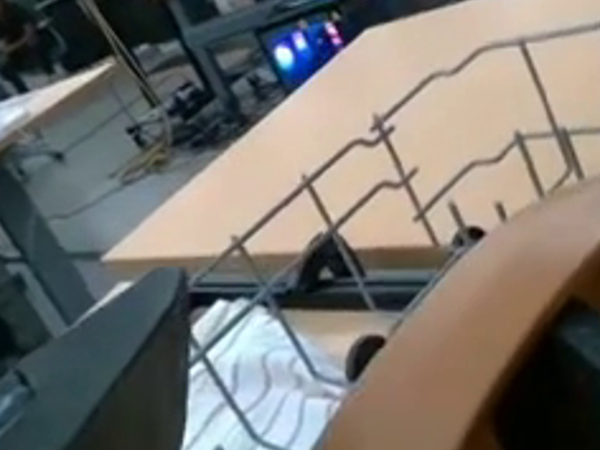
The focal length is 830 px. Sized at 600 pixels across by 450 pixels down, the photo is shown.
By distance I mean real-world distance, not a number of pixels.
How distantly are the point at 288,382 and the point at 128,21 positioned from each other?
374.4 cm

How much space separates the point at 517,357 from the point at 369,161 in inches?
35.15

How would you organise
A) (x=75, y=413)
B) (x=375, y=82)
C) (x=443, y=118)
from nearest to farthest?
(x=75, y=413) → (x=443, y=118) → (x=375, y=82)

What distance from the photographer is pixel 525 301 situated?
8.9 centimetres

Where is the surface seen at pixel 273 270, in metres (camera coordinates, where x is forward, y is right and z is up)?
(0.843, -0.028, -0.045)

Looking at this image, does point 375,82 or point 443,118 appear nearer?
point 443,118

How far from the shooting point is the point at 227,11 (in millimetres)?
3826

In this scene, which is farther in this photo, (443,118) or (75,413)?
(443,118)

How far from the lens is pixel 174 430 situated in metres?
0.096

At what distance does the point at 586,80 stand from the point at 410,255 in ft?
1.012

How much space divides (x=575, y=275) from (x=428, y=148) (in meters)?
0.842

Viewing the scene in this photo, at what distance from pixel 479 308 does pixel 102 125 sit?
5276 mm

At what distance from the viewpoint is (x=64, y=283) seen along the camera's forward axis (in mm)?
2543

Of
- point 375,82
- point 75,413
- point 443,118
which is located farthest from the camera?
point 375,82

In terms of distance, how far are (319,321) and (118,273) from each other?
18.83 inches

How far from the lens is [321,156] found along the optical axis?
1.078 metres

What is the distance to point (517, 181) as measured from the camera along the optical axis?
76.2 cm

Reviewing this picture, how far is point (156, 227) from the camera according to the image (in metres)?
1.145

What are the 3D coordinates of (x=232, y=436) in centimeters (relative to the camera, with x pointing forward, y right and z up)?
(63.1, -5.1, -15.8)

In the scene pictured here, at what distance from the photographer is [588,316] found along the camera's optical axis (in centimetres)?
9.0

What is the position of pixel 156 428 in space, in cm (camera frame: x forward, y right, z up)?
(8.7, -1.5, -2.1)

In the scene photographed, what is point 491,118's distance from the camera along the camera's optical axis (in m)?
0.912
